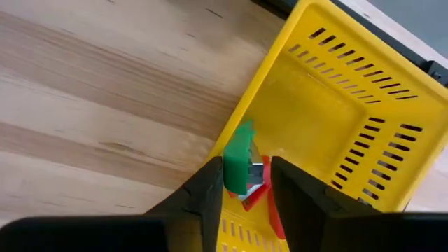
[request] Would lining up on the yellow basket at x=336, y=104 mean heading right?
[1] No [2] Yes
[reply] 2
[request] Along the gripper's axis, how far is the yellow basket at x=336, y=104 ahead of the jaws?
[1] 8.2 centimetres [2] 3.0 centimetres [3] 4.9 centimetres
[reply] 1
